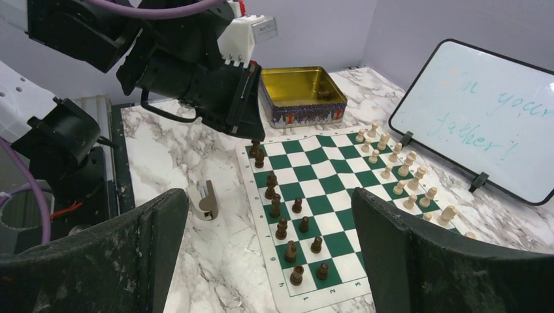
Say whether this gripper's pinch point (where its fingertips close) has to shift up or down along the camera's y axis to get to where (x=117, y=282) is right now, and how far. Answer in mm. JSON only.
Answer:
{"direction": "down", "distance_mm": 19}

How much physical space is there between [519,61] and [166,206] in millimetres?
637

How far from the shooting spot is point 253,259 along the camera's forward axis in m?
0.39

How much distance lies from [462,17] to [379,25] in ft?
0.81

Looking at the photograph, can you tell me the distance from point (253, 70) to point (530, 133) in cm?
48.8

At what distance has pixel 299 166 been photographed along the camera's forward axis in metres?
0.53

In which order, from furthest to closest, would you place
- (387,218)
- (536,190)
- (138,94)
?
1. (138,94)
2. (536,190)
3. (387,218)

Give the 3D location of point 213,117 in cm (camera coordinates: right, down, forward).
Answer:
(-8.4, -5.3, 36.9)

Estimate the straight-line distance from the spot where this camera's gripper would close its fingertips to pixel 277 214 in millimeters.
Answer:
301

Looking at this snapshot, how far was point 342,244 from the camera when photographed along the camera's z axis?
41.9cm

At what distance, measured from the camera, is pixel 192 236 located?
0.41m

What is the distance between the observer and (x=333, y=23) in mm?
793

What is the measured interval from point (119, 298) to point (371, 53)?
0.94 m

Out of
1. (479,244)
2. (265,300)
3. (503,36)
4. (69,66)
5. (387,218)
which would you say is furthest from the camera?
(69,66)

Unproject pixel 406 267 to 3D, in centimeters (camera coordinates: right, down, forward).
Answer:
(3.9, 3.3, 8.6)

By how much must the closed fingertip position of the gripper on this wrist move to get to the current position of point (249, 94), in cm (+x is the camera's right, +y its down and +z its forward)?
(-3.2, -10.1, 21.5)

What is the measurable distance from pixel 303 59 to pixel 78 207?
65.8 centimetres

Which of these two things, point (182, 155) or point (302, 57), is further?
point (302, 57)

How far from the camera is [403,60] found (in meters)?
0.78

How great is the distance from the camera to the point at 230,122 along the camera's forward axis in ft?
1.15

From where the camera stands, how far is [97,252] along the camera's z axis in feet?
0.25

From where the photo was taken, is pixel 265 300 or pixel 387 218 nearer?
pixel 387 218

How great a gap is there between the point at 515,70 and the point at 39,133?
73.9 cm

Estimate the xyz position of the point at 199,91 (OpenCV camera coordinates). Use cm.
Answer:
(-9.1, -7.7, 32.8)

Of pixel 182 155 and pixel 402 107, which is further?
pixel 402 107

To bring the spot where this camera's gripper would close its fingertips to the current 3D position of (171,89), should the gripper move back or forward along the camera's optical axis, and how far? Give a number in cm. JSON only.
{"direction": "forward", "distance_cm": 15.8}

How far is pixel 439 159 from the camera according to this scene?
1.903ft
